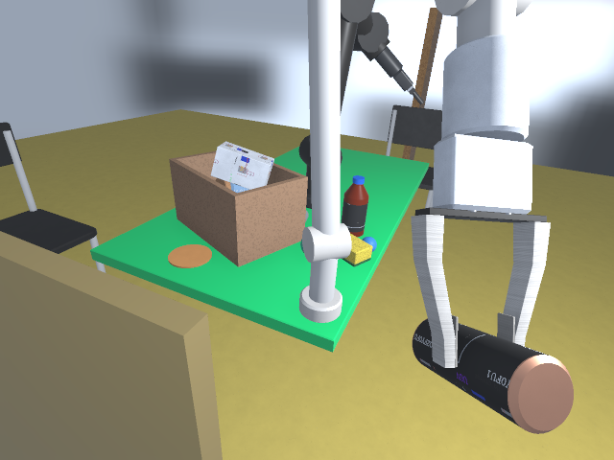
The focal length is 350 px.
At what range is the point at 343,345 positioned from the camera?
160.5 cm

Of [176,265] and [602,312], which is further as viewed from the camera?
[602,312]

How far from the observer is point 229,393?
1.358 m

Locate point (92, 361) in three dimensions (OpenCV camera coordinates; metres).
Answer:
(-0.153, 0.094, 0.252)

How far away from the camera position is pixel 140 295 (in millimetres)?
216

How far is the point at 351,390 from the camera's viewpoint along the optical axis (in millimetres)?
1398

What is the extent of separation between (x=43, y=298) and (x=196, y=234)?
2.194 ft

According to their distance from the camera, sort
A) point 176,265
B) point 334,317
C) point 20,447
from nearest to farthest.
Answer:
point 20,447
point 334,317
point 176,265

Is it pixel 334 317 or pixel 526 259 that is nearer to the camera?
pixel 526 259

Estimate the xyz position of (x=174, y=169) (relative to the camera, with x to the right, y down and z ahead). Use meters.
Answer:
(-0.334, -0.153, 0.887)

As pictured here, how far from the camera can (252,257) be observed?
80.4 cm

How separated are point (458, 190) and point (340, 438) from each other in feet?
3.960

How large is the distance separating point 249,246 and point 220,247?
85mm

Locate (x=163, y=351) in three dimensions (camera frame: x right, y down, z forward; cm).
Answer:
(-8.3, 7.0, 20.4)

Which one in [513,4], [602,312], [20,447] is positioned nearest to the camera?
[513,4]

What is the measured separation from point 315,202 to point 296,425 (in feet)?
3.326

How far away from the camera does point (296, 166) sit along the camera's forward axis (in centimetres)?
143.7

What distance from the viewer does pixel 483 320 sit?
5.920 feet

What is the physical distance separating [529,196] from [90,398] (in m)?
0.399

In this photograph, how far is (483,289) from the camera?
2037mm

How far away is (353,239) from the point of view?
0.846 metres

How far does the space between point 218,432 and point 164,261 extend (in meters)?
0.596

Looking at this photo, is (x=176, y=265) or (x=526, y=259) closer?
(x=526, y=259)
